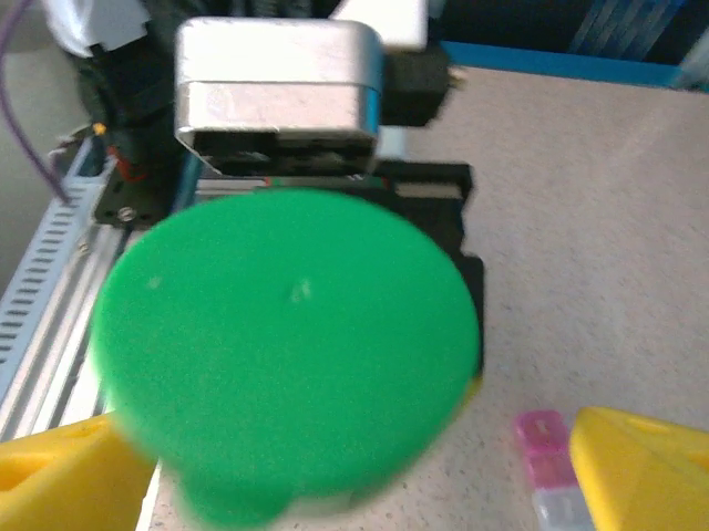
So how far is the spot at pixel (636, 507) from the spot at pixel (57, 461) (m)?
0.096
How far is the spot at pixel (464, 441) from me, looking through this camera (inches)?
14.2
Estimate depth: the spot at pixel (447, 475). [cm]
34.6
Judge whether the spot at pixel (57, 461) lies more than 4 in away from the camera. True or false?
False.
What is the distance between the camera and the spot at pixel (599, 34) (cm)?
66.6
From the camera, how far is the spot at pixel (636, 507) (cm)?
7.3
